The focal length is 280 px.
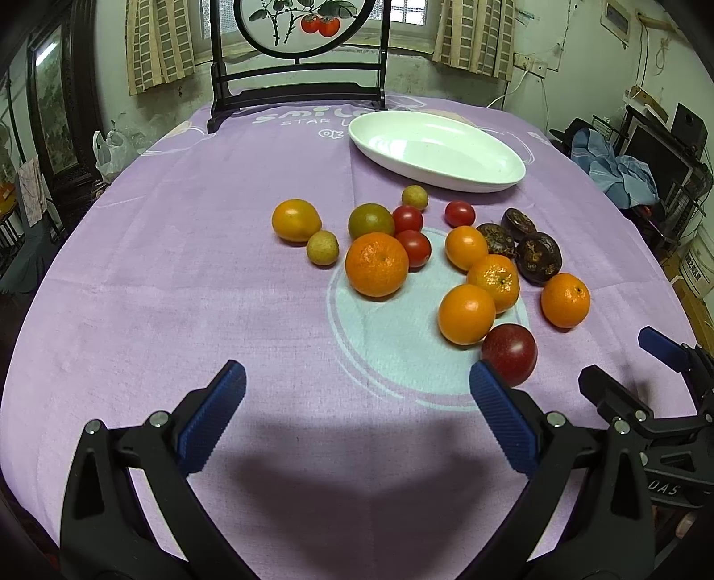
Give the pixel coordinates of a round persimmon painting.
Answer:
(299, 26)

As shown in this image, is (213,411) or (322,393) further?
(322,393)

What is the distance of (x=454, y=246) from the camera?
0.205 m

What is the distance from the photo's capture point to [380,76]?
425mm

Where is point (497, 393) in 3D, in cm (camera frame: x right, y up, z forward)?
(5.0, -3.9, 8.2)

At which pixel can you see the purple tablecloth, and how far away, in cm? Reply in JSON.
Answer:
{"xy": [178, 267], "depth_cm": 20.4}

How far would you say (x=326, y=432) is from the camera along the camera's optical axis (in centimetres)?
13.6

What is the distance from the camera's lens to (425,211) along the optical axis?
0.266 metres

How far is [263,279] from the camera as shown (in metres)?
0.201

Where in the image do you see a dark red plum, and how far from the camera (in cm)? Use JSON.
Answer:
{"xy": [510, 353], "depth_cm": 13.7}

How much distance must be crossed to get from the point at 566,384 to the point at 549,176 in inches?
14.62

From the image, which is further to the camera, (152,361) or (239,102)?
(239,102)

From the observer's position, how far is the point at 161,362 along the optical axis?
0.151 meters

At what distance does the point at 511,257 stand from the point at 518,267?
1.3 cm

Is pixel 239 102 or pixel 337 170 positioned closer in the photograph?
pixel 337 170

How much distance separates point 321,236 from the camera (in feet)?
0.676

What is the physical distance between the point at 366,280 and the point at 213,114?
51.1cm

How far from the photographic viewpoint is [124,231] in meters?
0.230

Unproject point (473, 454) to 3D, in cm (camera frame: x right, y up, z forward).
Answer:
(6.7, -9.9, 12.5)

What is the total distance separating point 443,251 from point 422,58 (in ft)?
3.609

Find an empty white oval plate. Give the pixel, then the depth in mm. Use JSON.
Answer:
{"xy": [435, 149], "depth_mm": 367}
